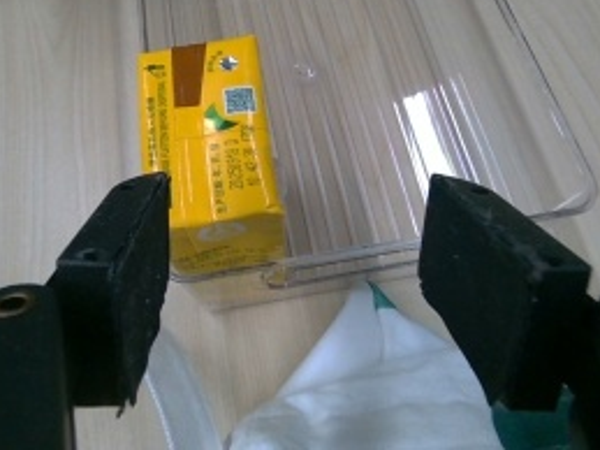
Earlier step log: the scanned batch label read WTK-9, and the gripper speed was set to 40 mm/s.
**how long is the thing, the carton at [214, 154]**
0.077 m

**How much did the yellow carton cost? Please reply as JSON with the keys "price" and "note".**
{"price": null, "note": "The price can't be told from the photo."}

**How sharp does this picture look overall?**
Somewhat soft and grainy

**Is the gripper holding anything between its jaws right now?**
No, nothing is gripped

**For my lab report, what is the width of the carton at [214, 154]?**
0.038 m

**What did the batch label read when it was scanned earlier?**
The scanned batch label read WTK-9.

